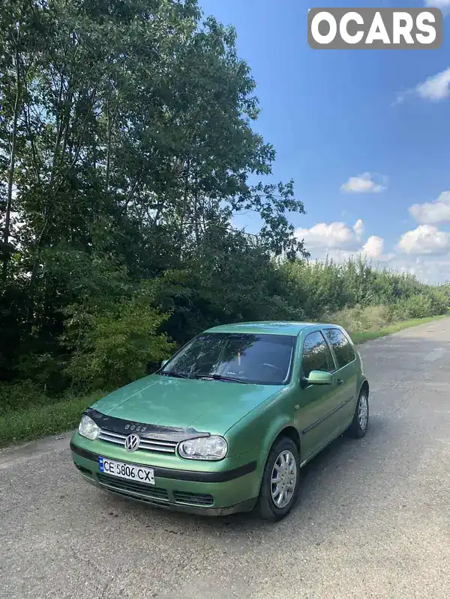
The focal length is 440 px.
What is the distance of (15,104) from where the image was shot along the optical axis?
32.8ft

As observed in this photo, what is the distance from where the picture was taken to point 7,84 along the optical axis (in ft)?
33.3

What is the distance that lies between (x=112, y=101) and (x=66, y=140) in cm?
162

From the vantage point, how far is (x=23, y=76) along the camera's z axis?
33.0 feet

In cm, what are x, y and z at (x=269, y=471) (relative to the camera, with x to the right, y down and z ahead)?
(35, 135, 347)

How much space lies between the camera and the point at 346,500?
3977 mm

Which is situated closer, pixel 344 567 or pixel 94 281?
pixel 344 567

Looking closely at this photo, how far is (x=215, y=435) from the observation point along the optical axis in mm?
3221

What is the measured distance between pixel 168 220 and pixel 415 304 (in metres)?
38.5

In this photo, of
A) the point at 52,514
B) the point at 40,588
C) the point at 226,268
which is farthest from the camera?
the point at 226,268

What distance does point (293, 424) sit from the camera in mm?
3861

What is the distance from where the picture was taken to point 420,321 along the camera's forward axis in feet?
124

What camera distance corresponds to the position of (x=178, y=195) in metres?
14.0

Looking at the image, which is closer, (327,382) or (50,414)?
(327,382)

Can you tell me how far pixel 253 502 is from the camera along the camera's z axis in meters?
3.35

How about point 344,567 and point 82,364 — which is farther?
point 82,364

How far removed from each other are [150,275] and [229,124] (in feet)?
15.9

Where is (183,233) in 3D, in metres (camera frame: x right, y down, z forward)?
(-1.27, -2.03, 13.54)

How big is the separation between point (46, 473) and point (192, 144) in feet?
33.8

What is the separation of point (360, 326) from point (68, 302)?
23.1 meters

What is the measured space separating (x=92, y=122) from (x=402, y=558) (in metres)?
11.3

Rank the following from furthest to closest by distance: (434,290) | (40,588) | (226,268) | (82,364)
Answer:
(434,290) → (226,268) → (82,364) → (40,588)

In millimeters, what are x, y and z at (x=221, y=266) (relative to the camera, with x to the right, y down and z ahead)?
(-100, -966, 13102)
